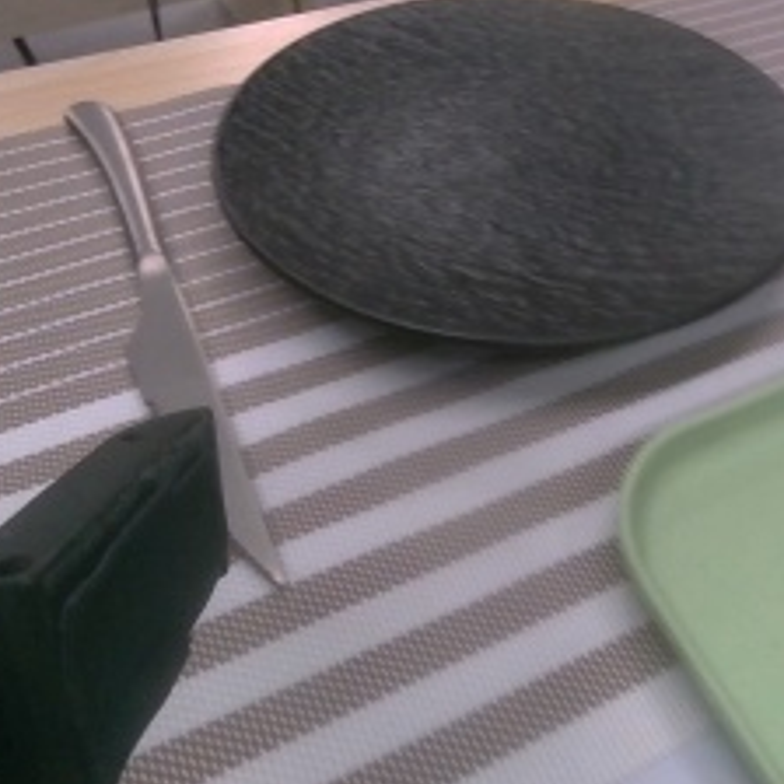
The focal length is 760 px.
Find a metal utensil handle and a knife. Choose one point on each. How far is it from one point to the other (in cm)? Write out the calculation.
Metal utensil handle: at (92, 117), depth ≈ 29.7 cm
Knife: at (162, 351), depth ≈ 22.8 cm
Gap across the image ≈ 11.1 cm
Depth gap = 29.7 - 22.8 = 6.9 cm
Total distance = √(gap across the image² + depth gap²) = √(11.1² + 6.9²) = 13.1 cm
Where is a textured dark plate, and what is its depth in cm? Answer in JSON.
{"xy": [519, 169], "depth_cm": 27.8}
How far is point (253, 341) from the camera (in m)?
0.234
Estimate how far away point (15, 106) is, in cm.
35.5
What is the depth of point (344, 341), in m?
0.234
